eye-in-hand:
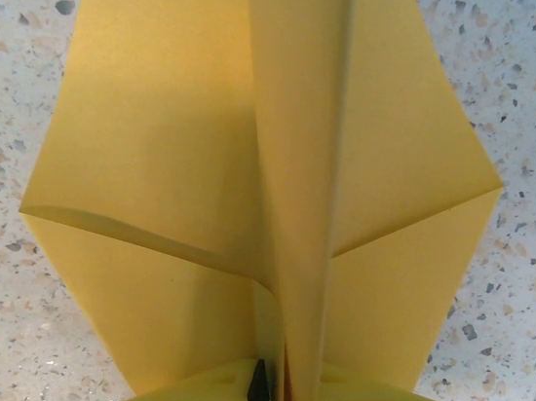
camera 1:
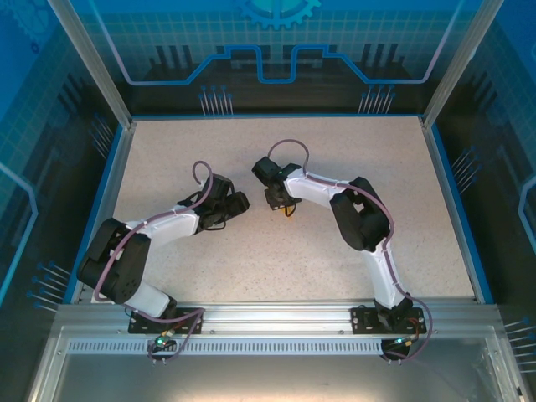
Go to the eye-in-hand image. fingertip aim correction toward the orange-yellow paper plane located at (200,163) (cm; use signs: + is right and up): (-1.7, 4.9)
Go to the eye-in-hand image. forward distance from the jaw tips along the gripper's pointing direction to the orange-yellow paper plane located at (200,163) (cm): 1.5
